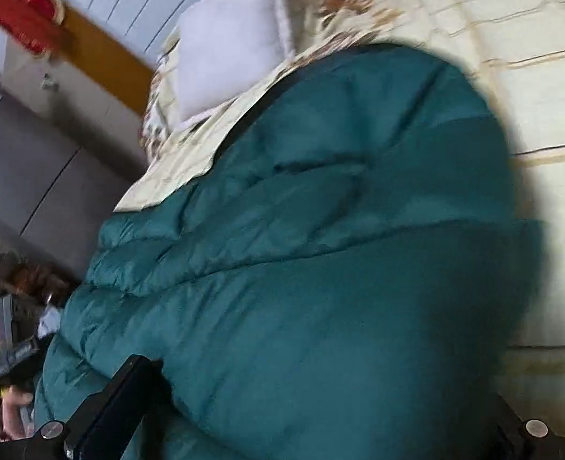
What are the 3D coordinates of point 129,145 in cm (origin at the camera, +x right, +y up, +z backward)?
(-88.6, 51.0, -175.7)

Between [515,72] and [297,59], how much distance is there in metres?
0.495

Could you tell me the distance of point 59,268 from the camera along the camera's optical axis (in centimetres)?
128.7

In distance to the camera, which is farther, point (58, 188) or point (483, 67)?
point (58, 188)

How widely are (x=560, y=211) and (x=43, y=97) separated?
2.297m

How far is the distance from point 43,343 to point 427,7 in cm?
65.6

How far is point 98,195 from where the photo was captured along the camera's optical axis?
4.939 feet

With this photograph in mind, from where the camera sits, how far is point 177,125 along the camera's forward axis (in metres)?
1.048

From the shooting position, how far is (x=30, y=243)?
3.831 ft

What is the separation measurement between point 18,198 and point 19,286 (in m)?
0.405

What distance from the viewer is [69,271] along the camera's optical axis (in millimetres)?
1301

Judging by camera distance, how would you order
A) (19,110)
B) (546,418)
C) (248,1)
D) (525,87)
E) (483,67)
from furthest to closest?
(19,110) → (248,1) → (483,67) → (525,87) → (546,418)

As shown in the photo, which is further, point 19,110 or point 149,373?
point 19,110

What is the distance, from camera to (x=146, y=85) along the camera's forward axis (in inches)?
52.54

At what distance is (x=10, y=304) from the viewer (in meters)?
0.339

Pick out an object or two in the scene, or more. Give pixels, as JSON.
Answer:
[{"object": "grey fridge", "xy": [4, 173]}, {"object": "jacket", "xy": [310, 233]}]

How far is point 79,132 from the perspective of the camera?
1.727 meters

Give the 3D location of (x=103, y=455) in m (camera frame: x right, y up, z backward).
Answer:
(-0.049, -0.059, -0.064)
